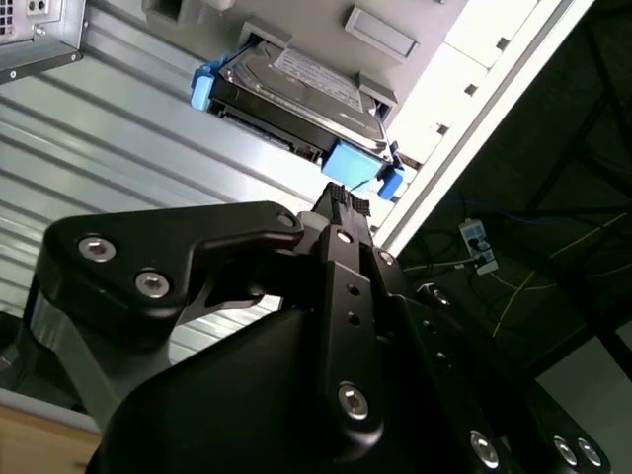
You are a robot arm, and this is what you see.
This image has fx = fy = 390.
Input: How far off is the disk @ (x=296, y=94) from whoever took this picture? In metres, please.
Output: About 0.208 m.
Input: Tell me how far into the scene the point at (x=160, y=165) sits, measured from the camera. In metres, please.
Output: About 0.382 m.
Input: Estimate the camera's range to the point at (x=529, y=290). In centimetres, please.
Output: About 145.4 cm.
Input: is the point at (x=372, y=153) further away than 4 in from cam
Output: Yes.
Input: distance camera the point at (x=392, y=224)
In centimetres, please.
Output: About 40.6 cm.
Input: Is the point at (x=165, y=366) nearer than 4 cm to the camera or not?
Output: No.
